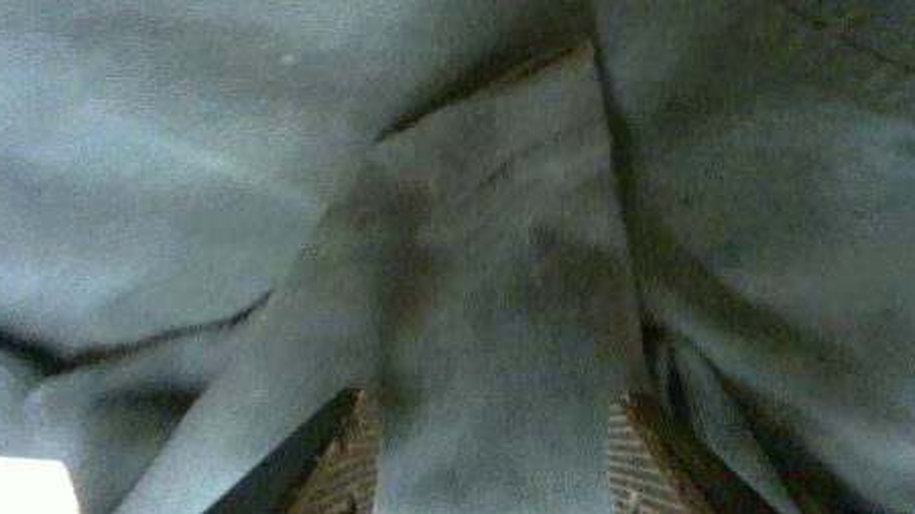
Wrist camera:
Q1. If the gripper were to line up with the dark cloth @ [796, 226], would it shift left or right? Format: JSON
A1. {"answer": "right"}

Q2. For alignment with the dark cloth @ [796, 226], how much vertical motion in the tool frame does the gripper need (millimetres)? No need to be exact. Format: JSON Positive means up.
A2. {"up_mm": 14}

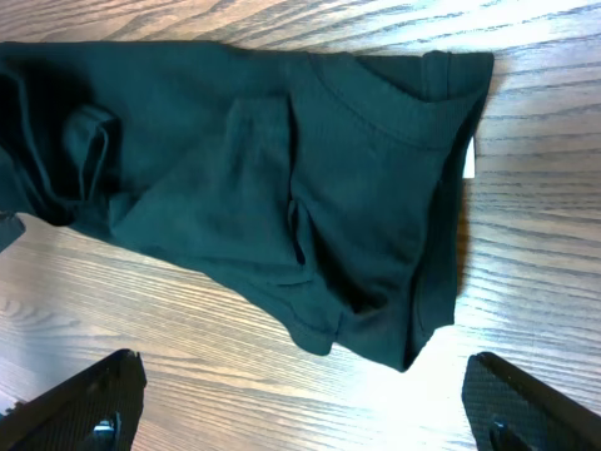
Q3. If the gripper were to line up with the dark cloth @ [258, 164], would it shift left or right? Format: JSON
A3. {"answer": "left"}

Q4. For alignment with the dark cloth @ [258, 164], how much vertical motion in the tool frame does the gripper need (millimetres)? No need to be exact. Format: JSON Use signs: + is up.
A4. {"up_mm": 4}

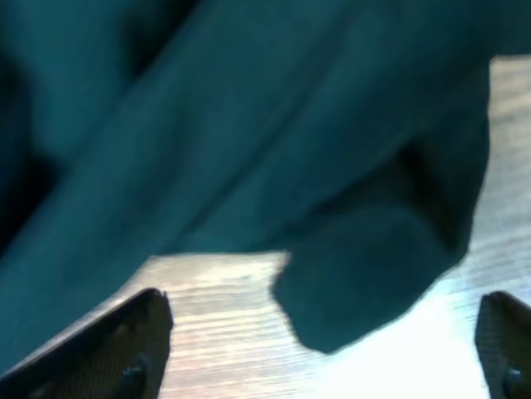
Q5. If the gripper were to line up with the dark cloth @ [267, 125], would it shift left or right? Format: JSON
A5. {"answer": "left"}

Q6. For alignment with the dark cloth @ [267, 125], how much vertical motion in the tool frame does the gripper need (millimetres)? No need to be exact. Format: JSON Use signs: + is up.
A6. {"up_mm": 11}

